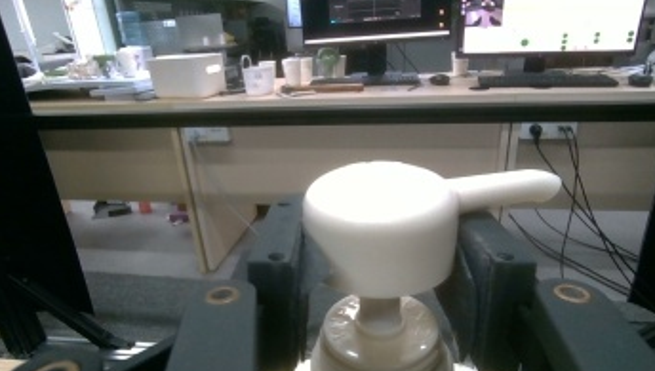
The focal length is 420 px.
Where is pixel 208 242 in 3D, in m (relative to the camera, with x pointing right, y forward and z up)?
(-0.506, 1.769, -0.245)

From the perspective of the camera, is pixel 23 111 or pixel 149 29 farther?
pixel 149 29

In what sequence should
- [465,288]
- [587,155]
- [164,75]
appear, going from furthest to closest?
[164,75], [587,155], [465,288]

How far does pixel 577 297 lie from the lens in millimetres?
66

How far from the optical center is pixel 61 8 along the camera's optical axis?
421.7cm

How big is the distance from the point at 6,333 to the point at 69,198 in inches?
25.49

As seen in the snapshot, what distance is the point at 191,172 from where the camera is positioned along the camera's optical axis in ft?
5.418

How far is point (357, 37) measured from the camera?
5.658 feet

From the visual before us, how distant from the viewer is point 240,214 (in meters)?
1.949

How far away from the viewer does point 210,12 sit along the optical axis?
15.226 feet

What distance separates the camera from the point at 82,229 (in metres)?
2.264

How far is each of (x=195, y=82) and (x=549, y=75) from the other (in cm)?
131.3

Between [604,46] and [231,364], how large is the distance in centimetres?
181.2

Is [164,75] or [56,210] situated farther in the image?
[164,75]

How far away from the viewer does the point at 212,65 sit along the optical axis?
1.563 meters

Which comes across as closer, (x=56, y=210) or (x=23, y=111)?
(x=23, y=111)

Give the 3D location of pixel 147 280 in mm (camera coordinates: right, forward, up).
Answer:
(-766, 1765, -407)

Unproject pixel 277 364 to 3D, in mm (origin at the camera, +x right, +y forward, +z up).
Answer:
(-9, 77, -34)

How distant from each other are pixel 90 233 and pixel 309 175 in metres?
1.363

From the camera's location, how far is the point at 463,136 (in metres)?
1.450

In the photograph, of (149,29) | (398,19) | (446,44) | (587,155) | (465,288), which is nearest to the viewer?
(465,288)

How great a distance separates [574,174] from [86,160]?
1.870 metres

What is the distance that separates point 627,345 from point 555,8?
5.679 ft
